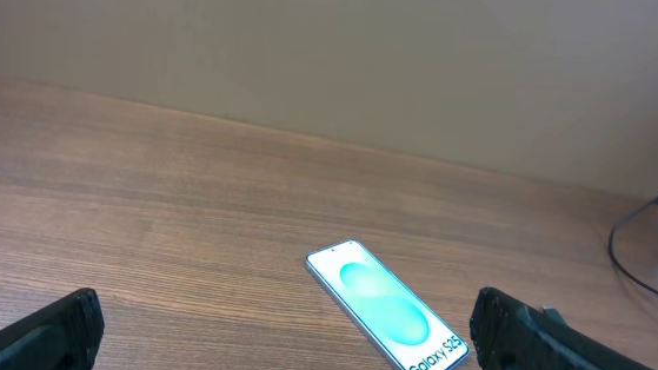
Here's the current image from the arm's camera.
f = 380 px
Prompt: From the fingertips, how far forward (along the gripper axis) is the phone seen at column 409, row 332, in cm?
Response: The remaining forward travel before the fingers are even with the phone seen at column 409, row 332 is 15.2 centimeters.

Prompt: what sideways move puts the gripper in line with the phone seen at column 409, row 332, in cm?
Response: The lateral offset of the phone seen at column 409, row 332 from the gripper fingertips is 9.8 centimeters right.

